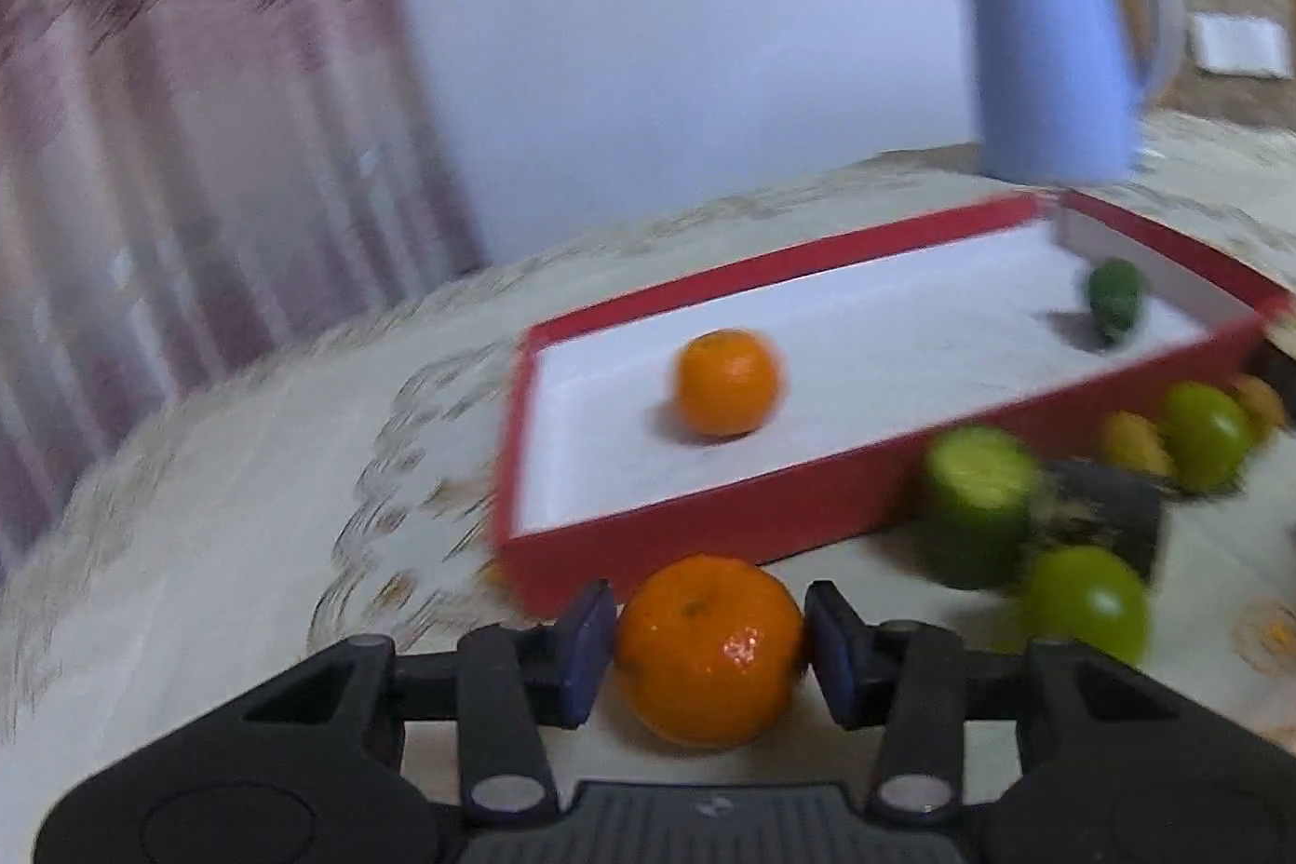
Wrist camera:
To stack the orange at (709,649) on top of the blue kettle, which way across the picture must the orange at (709,649) be moved, right or left?
[a] left
[b] right

b

If this shot were printed on clear film and looked at from the front, would the orange at (709,649) appear on the right or left of the blue kettle?
[a] left
[b] right

a

Trimming the picture strip by strip from its top, does the blue kettle survive longer than the green fruit at (1086,594)?
[a] yes
[b] no

b

If depth keying removed only the more distant of the blue kettle and the green fruit at (1086,594), would the green fruit at (1086,594) disappear from the picture?
[a] yes
[b] no

b

To look directly at the green fruit at (1086,594), should a person sharing the camera's viewpoint turn left or right?
[a] right
[b] left

a

Pulled directly away from the camera, would the green fruit at (1086,594) lead the way ahead of the blue kettle?
[a] yes
[b] no

b

